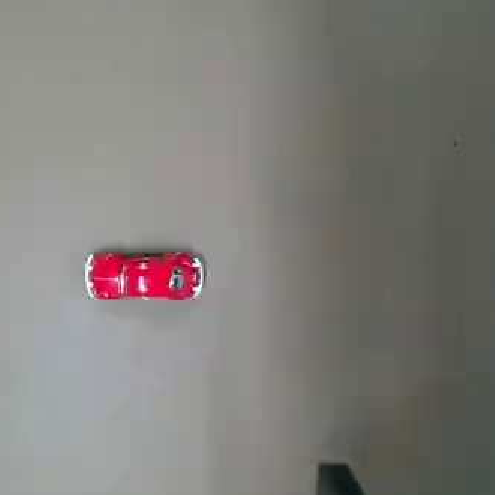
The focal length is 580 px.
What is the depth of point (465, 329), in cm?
59.7
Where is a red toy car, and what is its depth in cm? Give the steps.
Location: (173, 276)
Opposite edges: (86, 276), (204, 276)
Span in the image = 204 − 86 = 118 px
True span ≈ 11.9 cm
Distance = focal length × true span / span in the image = 580 × 11.9 / 118 = 58.5 cm
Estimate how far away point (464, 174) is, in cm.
57.6
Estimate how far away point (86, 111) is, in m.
0.581
